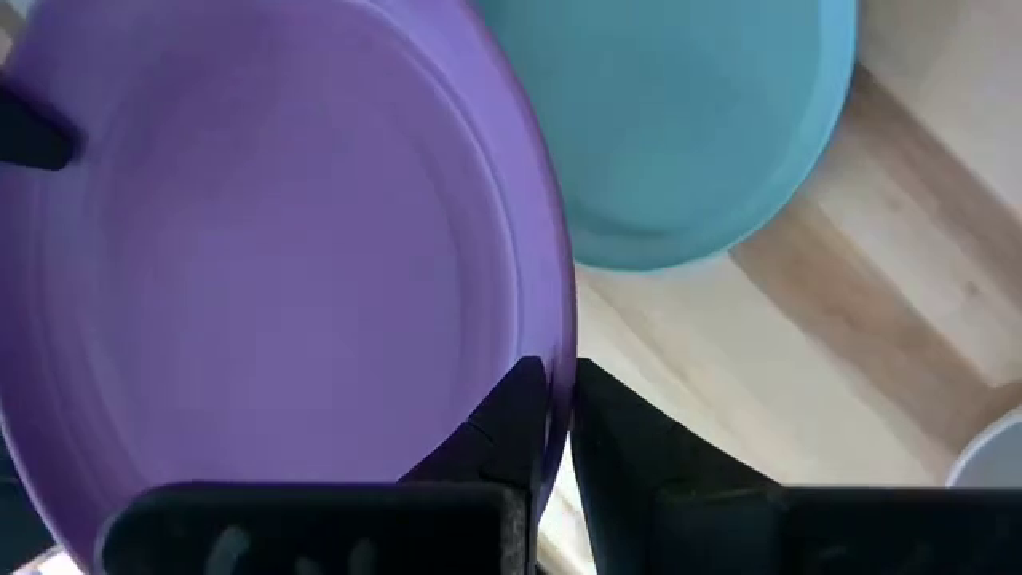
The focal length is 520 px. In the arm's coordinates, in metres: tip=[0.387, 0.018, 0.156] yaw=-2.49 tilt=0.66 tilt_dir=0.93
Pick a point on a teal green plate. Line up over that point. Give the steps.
Teal green plate: pixel (687, 90)
Spot straight below the gripper: (757, 191)
Error right in the image ≈ -0.039 m
Error up in the image ≈ 0.037 m
Image right, in the arm's axes = (cos(yaw), sin(yaw)) = (cos(-2.49), sin(-2.49)) = (-0.795, -0.606)
Image up, in the arm's axes = (-sin(yaw), cos(yaw)) = (0.606, -0.795)
Move = error right · image right + error up · image up = -0.039 · (-0.795, -0.606) + 0.037 · (0.606, -0.795) = (0.053, -0.006) m
Target = tip + move = (0.387, 0.018) + (0.053, -0.006) = (0.440, 0.012) m
Distance to move = √(0.053² + (-0.006)²) = 0.053 m
Lined up to begin with (within 0.02 m)? 0.053 ≥ 0.02, so no
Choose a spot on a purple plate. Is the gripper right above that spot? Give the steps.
Purple plate: pixel (285, 264)
Spot straight below the gripper: (757, 191)
Error right in the image ≈ -0.089 m
Error up in the image ≈ 0.006 m, after correcting for the viewing angle (in raw pixels, the point is below the landing spot)
Image right, in the arm's axes = (cos(yaw), sin(yaw)) = (cos(-2.49), sin(-2.49)) = (-0.795, -0.606)
Image up, in the arm's axes = (-sin(yaw), cos(yaw)) = (0.606, -0.795)
Move = error right · image right + error up · image up = -0.089 · (-0.795, -0.606) + 0.006 · (0.606, -0.795) = (0.074, 0.049) m
Target = tip + move = (0.387, 0.018) + (0.074, 0.049) = (0.461, 0.067) m
Distance to move = √(0.074² + 0.049²) = 0.089 m
Lined up (within 0.02 m)? 0.089 ≥ 0.02, so no
